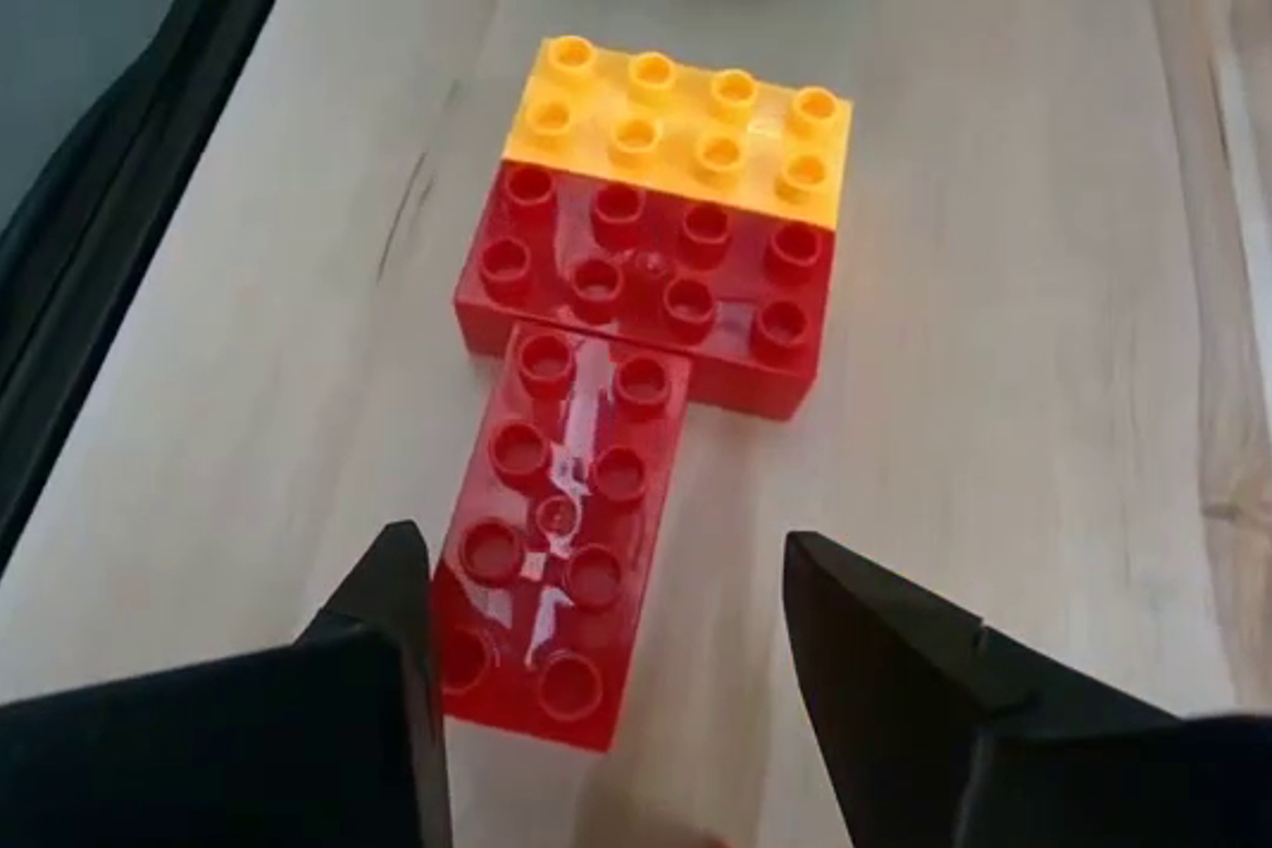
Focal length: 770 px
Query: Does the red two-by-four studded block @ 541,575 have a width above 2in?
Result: no
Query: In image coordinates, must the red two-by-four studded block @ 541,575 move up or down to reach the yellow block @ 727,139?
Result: up
